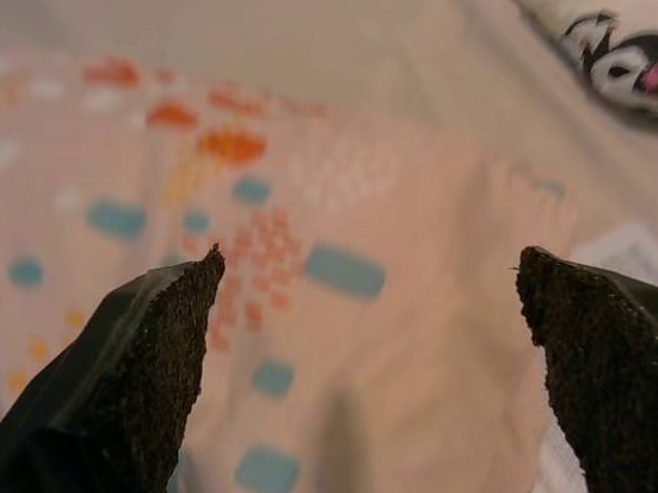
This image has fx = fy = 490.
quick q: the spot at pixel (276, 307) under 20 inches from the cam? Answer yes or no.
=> yes
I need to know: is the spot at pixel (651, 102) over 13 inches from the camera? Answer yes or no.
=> yes
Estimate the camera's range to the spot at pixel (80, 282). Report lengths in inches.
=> around 8.0 inches
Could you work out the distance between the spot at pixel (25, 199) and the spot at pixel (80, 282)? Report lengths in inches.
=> around 2.1 inches
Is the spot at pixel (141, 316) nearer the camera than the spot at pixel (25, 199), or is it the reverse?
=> the spot at pixel (141, 316)
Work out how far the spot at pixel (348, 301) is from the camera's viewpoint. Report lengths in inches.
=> around 8.6 inches
